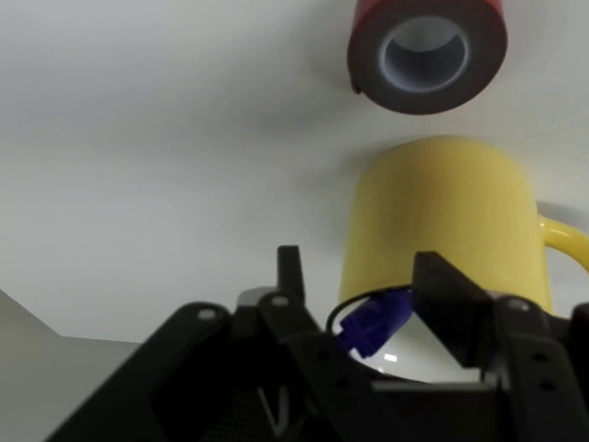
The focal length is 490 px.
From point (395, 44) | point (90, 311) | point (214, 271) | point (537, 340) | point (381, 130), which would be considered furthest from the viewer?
point (90, 311)

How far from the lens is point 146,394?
0.090m

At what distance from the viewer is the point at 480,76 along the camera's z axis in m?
0.175

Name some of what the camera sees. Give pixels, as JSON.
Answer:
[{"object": "marker", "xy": [377, 321]}]

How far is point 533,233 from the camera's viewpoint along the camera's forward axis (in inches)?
8.46

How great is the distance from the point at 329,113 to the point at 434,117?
4.7cm

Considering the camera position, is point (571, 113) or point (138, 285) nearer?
point (571, 113)

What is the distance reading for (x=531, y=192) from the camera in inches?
9.27

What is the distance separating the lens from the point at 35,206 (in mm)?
337

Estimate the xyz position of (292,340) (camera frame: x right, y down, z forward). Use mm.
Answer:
(0, 25, 102)

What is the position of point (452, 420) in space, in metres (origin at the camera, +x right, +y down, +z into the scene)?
(0.028, 0.036, 0.089)

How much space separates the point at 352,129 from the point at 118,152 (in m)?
0.135

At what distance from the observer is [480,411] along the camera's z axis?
0.301ft

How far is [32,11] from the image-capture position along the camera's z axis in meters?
0.209

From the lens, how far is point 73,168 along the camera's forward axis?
295 mm

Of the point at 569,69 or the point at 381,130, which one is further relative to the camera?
the point at 381,130

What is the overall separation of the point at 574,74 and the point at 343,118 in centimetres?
9.4

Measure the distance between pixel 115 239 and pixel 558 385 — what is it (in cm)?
32.3
